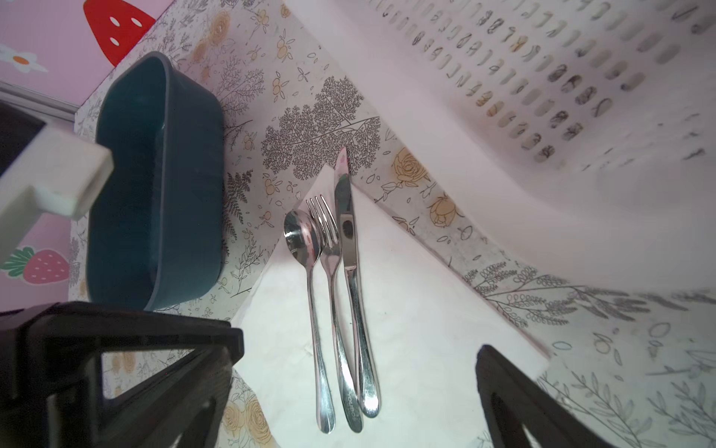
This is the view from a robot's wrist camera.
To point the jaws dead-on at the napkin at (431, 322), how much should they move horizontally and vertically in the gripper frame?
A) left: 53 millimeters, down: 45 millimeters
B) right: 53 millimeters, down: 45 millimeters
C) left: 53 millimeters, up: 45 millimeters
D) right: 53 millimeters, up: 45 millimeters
B
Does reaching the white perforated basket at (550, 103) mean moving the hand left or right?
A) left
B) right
B
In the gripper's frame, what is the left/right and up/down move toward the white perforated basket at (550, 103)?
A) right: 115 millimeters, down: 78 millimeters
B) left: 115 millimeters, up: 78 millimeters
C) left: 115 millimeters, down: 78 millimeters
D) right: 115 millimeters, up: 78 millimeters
D
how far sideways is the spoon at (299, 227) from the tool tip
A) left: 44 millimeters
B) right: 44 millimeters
A
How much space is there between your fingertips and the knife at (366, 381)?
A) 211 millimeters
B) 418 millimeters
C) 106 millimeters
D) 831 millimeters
C
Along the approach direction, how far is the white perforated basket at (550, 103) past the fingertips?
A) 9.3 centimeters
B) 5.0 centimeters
A
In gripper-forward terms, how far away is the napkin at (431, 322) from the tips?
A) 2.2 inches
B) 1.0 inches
A
